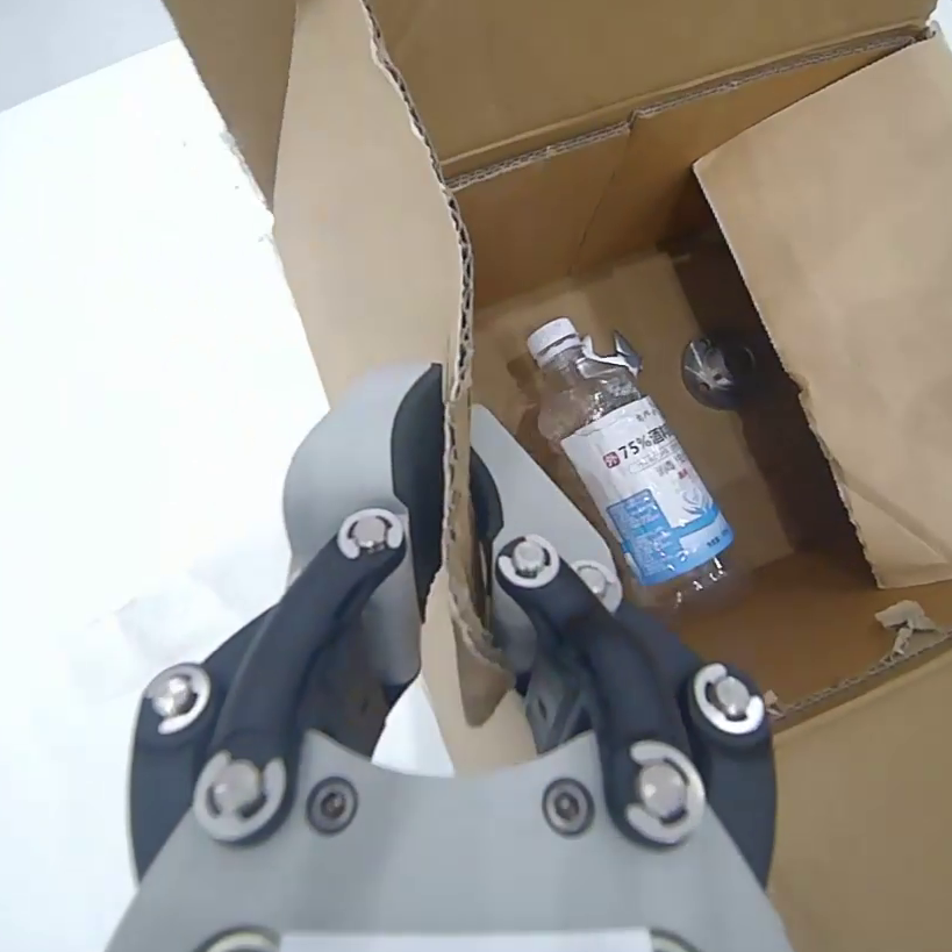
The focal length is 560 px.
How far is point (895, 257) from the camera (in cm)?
23.8
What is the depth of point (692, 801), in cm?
5.6
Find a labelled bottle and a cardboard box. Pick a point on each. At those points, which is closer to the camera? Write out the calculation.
Labelled bottle: at (670, 530), depth ≈ 28.9 cm
Cardboard box: at (670, 104), depth ≈ 22.9 cm
Compare the depths: 22.9 < 28.9
Answer: cardboard box
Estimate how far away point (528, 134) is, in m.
0.225
